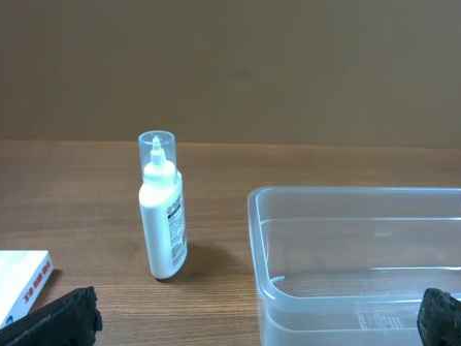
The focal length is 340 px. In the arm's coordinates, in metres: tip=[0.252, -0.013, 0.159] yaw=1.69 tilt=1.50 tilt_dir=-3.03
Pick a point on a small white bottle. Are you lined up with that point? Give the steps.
Small white bottle: pixel (160, 194)
Spot straight below the gripper: below the picture
Offset right in the picture ≈ -0.079 m
Offset up in the picture ≈ 0.178 m
Picture right, in the arm's axes = (cos(yaw), sin(yaw)) = (cos(1.69), sin(1.69)) = (-0.119, 0.993)
Picture up, in the arm's axes = (-sin(yaw), cos(yaw)) = (-0.993, -0.119)
Move = offset right * picture right + offset up * picture up = -0.079 * (-0.119, 0.993) + 0.178 * (-0.993, -0.119) = (-0.167, -0.100) m
Goal = tip + move = (0.252, -0.013) + (-0.167, -0.100) = (0.085, -0.113) m
Length of the move = sqrt((-0.167)^2 + (-0.100)^2) = 0.195 m
Lined up (within 0.02 m)? 0.195 >= 0.02, so no
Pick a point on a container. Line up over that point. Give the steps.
Container: pixel (357, 246)
Spot straight below the gripper: below the picture
Offset right in the picture ≈ 0.108 m
Offset up in the picture ≈ 0.197 m
Picture right, in the arm's axes = (cos(yaw), sin(yaw)) = (cos(1.69), sin(1.69)) = (-0.119, 0.993)
Picture up, in the arm's axes = (-sin(yaw), cos(yaw)) = (-0.993, -0.119)
Move = offset right * picture right + offset up * picture up = 0.108 * (-0.119, 0.993) + 0.197 * (-0.993, -0.119) = (-0.208, 0.084) m
Goal = tip + move = (0.252, -0.013) + (-0.208, 0.084) = (0.044, 0.071) m
Length of the move = sqrt((-0.208)^2 + 0.084^2) = 0.224 m
Lined up before moving (within 0.02 m)? 0.224 >= 0.02, so no
